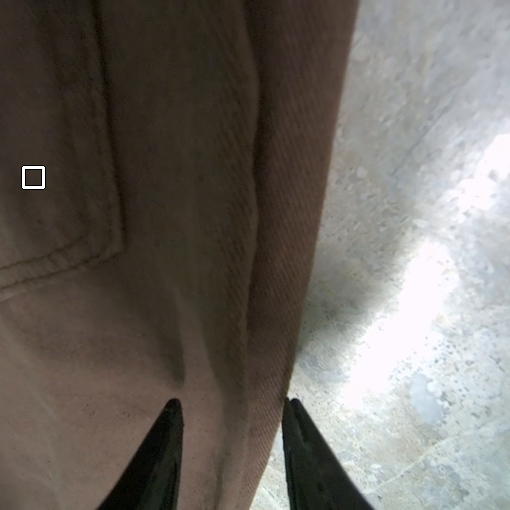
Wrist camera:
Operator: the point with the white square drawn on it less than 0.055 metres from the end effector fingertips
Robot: no
